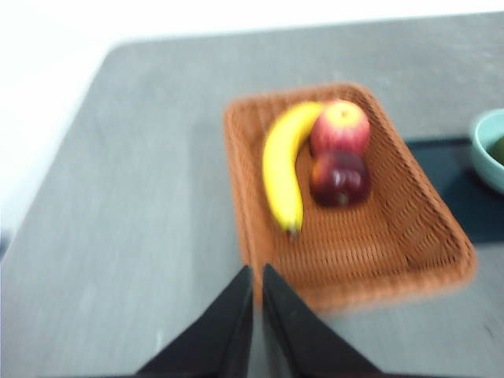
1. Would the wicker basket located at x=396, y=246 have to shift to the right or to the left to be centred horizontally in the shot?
Left.
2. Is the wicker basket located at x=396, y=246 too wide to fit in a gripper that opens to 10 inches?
No.
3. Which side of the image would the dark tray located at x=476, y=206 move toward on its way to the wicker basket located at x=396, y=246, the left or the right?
Left.
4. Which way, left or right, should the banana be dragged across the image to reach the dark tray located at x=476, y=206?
Right.
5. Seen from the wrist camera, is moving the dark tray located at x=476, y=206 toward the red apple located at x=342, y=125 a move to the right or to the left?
Left.
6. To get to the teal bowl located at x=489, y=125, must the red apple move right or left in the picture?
Right.
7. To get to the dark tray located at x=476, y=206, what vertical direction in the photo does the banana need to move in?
Down.
